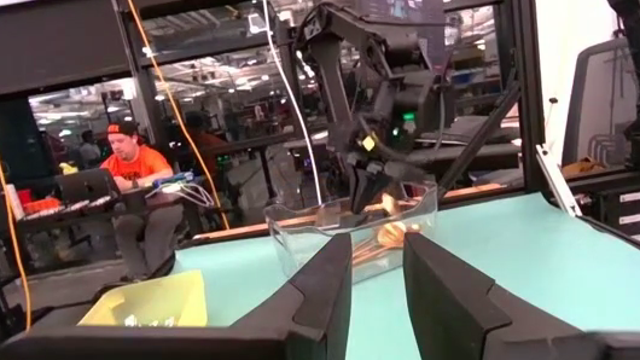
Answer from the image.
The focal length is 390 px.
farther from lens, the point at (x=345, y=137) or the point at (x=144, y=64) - The point at (x=144, y=64).
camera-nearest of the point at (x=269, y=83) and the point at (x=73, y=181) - The point at (x=73, y=181).
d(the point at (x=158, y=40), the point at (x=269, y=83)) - 0.94 m.
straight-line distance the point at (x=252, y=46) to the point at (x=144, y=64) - 0.83 m.
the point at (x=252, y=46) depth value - 3.20 m.
